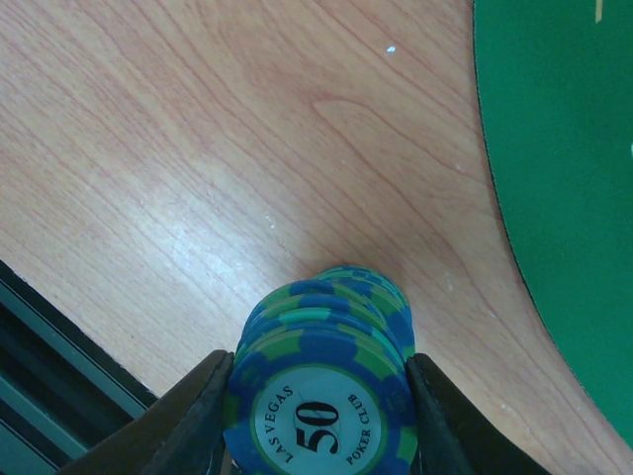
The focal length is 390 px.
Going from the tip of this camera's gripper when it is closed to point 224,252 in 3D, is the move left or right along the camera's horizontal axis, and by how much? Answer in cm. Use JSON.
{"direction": "left", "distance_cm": 3.5}

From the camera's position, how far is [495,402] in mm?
144

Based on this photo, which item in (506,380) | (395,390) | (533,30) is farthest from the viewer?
(506,380)

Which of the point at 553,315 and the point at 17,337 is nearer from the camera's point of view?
the point at 553,315

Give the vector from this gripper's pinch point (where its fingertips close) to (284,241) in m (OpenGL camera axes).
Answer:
(-0.013, 0.032, -0.044)

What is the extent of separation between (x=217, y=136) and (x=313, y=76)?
0.126 ft

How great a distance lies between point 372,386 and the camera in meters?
0.075

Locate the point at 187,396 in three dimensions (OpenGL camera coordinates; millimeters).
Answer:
(-22, -28, -67)

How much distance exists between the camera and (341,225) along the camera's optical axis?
0.136 meters

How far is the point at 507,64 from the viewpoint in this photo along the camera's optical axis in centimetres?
12.1

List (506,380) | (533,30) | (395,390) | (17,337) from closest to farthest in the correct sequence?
(395,390) < (533,30) < (506,380) < (17,337)

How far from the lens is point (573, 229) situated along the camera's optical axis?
129 mm

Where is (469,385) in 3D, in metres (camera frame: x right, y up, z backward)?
(0.057, -0.055, -0.144)

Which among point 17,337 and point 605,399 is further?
point 17,337

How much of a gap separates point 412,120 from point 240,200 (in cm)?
6.5

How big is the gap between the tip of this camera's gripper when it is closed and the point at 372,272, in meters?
0.045

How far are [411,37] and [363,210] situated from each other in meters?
0.058

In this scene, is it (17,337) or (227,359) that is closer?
(227,359)

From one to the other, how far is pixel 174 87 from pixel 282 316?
0.094 meters

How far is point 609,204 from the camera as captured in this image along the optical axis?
0.126 m

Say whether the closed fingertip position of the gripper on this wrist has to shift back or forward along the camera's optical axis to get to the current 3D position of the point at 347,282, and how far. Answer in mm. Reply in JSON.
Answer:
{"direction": "forward", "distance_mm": 18}

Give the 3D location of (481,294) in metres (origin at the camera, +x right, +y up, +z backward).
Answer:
(0.058, -0.020, -0.137)

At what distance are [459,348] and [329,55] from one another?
0.368 ft

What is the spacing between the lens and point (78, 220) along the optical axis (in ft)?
0.471

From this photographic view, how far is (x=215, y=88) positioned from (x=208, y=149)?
0.021 meters

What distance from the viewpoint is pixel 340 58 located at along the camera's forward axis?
0.127 meters

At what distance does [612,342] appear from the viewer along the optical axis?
0.441ft
